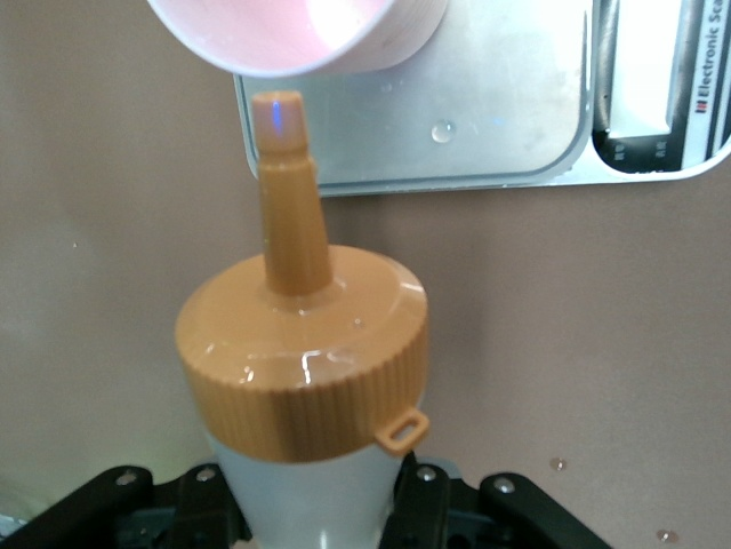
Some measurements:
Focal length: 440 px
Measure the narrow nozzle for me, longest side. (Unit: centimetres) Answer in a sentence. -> In real life, the narrow nozzle is about 3.5 cm long.
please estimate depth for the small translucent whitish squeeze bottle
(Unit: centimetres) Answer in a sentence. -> The estimated depth of the small translucent whitish squeeze bottle from the camera is 7.3 cm.
